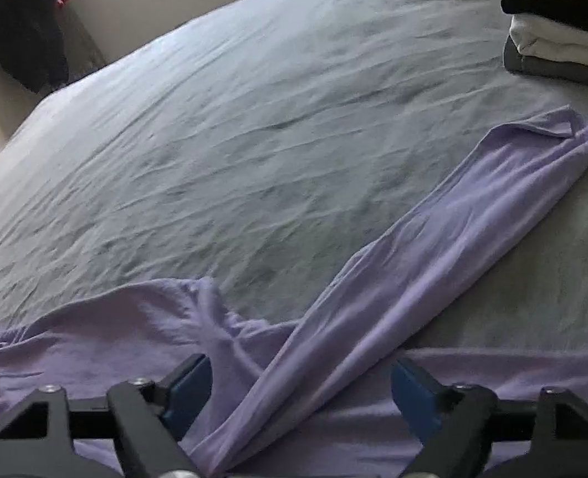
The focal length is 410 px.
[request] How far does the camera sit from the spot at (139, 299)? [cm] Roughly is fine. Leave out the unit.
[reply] 28
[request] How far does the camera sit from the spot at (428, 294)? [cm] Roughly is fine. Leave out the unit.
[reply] 20
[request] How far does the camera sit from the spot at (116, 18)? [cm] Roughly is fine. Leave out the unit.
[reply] 221
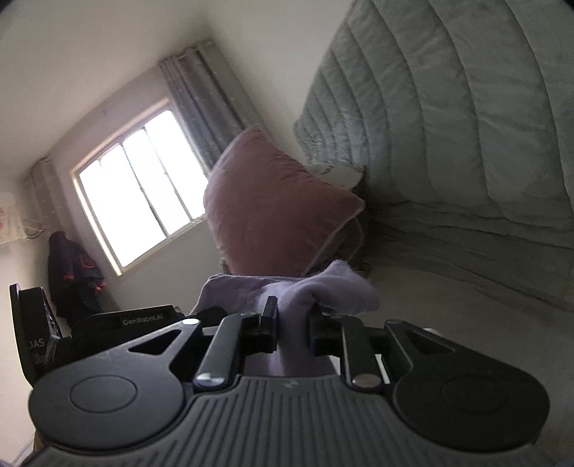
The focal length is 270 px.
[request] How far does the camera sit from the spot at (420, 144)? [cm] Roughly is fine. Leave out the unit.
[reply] 46
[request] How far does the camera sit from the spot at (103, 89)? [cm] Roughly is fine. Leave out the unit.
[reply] 192
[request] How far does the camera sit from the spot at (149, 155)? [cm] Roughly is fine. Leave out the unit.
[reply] 238
